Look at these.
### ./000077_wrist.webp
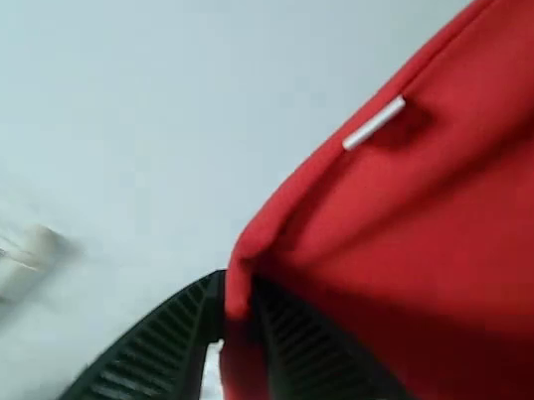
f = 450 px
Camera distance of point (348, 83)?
50.5 cm
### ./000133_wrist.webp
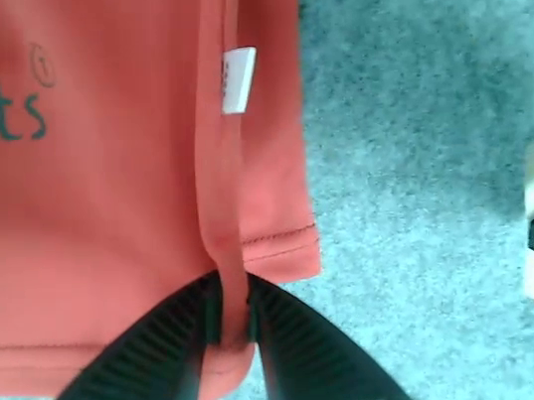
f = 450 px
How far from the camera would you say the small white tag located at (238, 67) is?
12.1 cm
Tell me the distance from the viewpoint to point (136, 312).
14.2 cm
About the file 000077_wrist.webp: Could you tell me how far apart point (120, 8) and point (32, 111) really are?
14.3 cm
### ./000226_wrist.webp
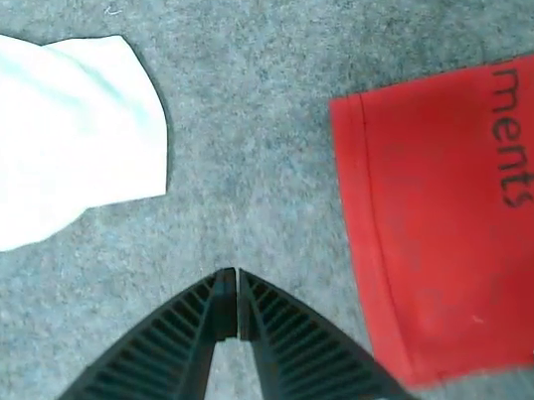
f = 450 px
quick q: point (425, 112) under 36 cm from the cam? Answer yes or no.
yes
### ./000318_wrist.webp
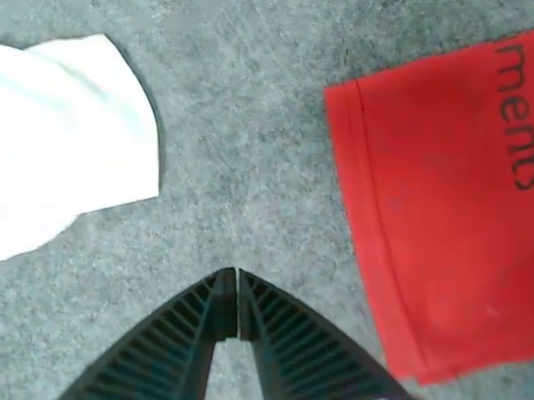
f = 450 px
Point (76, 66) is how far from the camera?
24.5 cm
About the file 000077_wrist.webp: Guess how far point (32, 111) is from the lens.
46.6 cm
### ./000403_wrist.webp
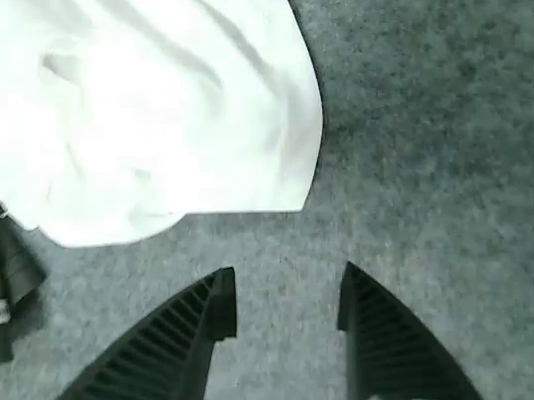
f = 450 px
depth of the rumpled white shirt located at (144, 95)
18.0 cm
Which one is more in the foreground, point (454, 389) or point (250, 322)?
point (454, 389)
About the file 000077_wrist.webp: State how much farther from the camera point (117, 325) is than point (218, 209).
8.7 cm
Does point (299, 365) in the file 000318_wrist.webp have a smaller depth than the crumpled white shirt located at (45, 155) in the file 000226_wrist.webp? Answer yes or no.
yes
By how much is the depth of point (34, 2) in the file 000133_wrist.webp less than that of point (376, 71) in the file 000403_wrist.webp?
6.6 cm
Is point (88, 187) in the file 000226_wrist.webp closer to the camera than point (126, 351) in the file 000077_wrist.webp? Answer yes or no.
no
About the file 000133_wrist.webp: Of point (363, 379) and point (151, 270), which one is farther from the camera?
point (151, 270)
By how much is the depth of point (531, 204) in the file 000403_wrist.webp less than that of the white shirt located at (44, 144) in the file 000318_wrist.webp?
6.1 cm
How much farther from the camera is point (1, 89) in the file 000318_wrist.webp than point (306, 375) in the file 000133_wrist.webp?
15.1 cm
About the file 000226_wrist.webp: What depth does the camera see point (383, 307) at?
22.5 cm
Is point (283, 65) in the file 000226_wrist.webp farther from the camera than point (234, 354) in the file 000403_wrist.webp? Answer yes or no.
yes
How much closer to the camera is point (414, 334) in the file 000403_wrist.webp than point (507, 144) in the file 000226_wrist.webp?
12.2 cm
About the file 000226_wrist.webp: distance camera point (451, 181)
22.3 cm
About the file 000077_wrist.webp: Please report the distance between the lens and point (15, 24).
41.8 cm
